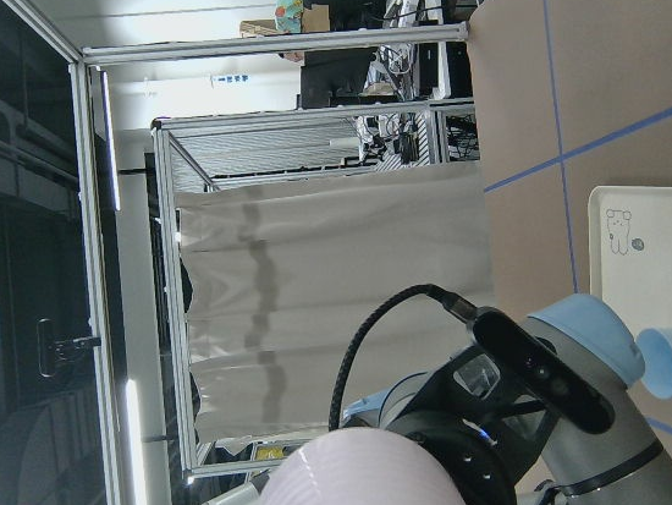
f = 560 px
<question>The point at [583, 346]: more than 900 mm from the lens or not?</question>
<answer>no</answer>
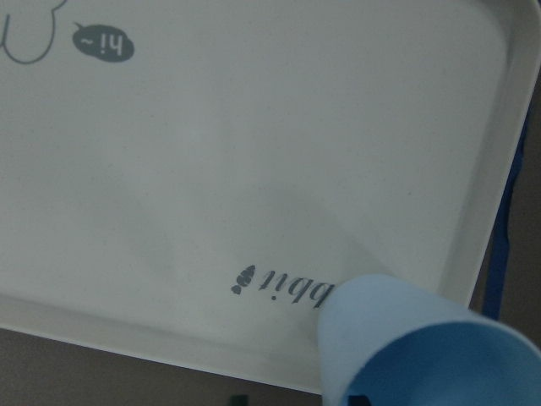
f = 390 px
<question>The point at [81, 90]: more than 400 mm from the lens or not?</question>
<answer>no</answer>
